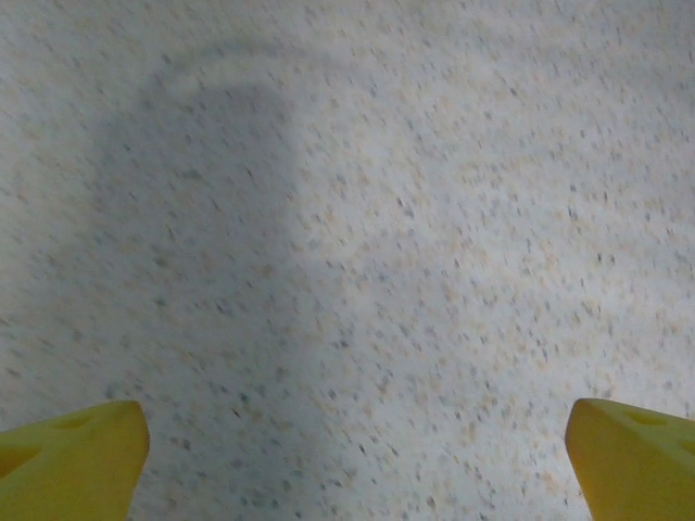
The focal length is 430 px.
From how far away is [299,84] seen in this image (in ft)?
0.734

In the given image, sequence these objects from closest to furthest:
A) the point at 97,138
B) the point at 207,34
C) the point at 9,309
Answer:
the point at 9,309 → the point at 97,138 → the point at 207,34

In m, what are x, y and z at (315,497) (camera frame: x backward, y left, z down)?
(-0.148, 0.012, 0.082)

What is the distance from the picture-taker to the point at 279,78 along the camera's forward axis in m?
0.223

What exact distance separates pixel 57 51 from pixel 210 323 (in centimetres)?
16.6

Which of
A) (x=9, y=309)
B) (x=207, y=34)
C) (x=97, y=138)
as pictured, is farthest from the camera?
(x=207, y=34)

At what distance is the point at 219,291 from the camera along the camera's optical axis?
0.174 m

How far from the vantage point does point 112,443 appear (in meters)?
0.082

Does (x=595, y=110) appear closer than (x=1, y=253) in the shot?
No

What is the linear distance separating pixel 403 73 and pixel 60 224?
18.6 cm

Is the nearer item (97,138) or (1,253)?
(1,253)

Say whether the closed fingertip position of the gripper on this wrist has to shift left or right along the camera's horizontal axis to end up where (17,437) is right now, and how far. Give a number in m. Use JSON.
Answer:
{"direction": "left", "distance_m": 0.060}

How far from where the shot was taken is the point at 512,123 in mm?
232

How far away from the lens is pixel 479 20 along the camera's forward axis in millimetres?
264

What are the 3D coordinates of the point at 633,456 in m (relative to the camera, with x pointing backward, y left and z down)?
(-0.072, -0.049, 0.033)

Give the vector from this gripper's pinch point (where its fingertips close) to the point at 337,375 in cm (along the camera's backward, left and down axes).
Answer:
(-7.3, 0.6, 0.8)

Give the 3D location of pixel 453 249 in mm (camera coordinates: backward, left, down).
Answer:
(-195, -48, -7)

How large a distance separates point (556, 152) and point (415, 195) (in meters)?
0.087

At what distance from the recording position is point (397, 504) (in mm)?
151

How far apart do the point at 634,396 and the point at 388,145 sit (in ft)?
0.519

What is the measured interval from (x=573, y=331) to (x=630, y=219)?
0.246 ft

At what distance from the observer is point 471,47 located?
0.829ft

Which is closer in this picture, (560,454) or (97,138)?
(560,454)

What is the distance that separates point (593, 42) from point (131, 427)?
323 millimetres

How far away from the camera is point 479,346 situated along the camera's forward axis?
178 millimetres

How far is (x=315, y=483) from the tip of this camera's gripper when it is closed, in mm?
73

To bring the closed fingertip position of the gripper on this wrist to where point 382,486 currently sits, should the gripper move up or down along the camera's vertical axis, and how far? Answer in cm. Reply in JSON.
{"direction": "down", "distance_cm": 4.5}
